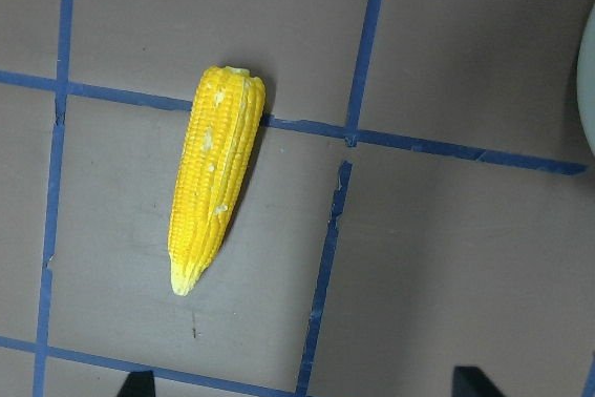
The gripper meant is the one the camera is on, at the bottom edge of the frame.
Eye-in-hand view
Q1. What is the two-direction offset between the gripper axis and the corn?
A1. Needs 5.1 cm to the left and 4.3 cm up to point at the corn.

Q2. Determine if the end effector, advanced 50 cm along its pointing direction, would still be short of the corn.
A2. no

